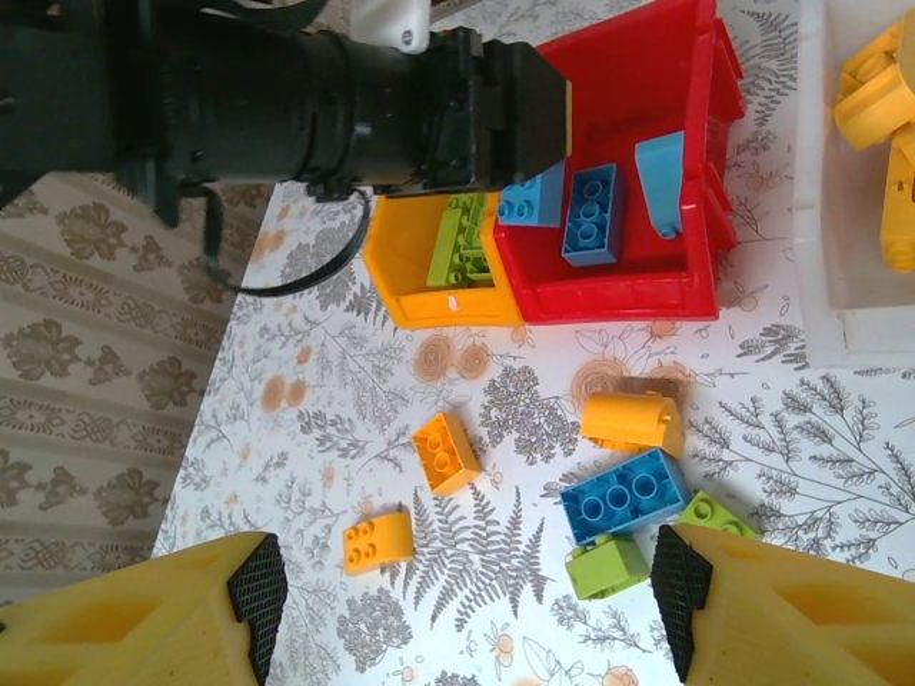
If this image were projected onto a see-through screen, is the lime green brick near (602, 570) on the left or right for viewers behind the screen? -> left
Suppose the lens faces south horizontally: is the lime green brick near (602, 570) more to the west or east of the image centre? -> west
